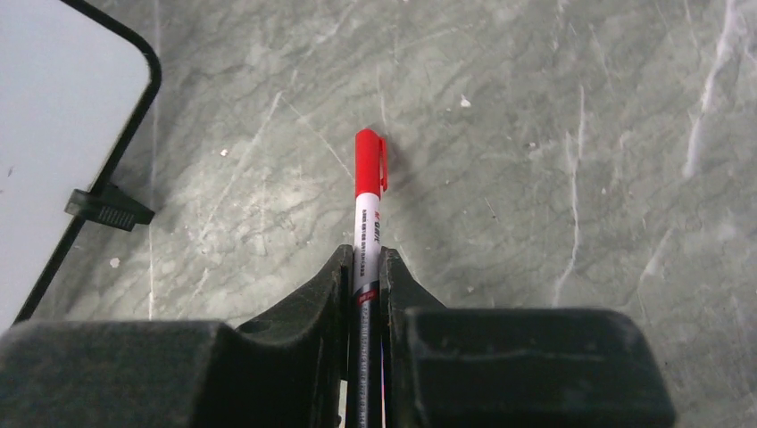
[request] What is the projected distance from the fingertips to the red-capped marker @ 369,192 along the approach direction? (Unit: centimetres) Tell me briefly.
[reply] The along-axis distance from the fingertips to the red-capped marker @ 369,192 works out to 3.1 centimetres.
